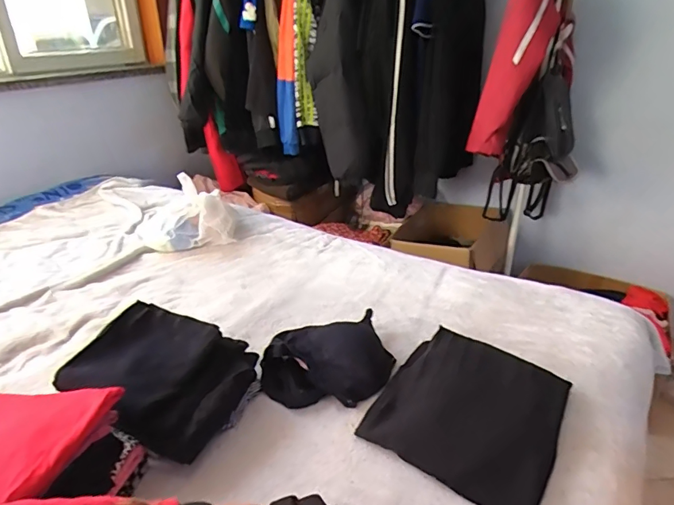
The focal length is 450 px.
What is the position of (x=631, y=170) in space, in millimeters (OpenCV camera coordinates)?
(922, -256, 1417)

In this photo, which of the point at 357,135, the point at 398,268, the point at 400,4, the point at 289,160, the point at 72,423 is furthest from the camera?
the point at 289,160

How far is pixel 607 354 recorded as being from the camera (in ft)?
2.53

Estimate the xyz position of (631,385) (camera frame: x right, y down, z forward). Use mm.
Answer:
(471, 214, 725)

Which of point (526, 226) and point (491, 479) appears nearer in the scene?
point (491, 479)

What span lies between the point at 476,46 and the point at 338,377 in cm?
117.2

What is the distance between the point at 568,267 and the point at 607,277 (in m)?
0.12

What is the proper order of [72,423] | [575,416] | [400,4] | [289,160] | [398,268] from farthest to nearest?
[289,160], [400,4], [398,268], [575,416], [72,423]

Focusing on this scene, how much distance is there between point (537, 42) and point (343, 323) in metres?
0.82

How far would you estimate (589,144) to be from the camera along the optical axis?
1.44 m

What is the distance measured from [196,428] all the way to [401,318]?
0.42 metres

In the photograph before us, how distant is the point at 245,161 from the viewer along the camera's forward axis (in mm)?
1571

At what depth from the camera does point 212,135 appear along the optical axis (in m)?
1.55

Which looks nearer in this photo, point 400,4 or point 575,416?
point 575,416

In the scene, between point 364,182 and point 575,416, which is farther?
point 364,182

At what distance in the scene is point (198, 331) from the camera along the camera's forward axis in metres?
0.69

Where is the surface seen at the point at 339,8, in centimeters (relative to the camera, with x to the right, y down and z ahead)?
(0.7, -67.2, 124.5)

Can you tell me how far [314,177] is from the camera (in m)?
1.60

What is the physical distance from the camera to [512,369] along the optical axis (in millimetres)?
663

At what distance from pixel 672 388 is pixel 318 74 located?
4.747 feet

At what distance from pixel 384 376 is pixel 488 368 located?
0.537ft

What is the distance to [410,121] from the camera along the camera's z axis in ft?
4.35

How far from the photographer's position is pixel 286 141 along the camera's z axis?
1.44 metres
